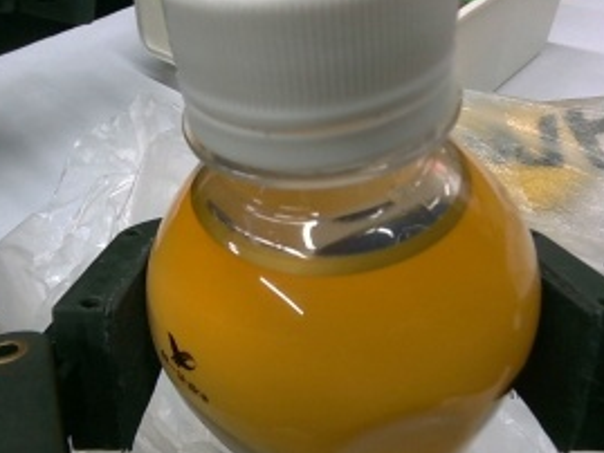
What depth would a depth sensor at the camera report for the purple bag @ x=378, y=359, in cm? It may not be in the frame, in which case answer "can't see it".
can't see it
